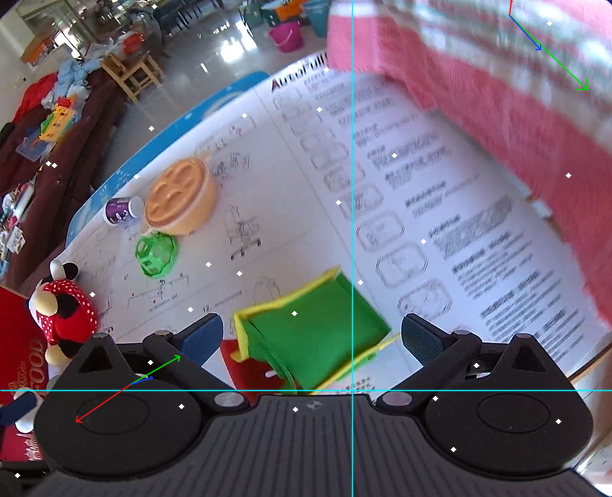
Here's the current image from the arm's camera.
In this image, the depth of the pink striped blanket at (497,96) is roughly 14.5 cm.
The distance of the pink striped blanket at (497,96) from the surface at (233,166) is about 32.0 cm.
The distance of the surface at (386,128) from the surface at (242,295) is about 24.9 cm.
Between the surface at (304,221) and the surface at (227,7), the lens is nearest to the surface at (304,221).
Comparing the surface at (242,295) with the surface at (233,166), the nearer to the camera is the surface at (242,295).
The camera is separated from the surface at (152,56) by 205.8 cm.
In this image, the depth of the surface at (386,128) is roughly 31.5 cm.
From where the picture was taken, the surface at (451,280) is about 22.0 cm away.
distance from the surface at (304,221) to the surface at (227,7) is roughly 451.4 cm
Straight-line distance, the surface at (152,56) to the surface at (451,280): 316.1 cm.
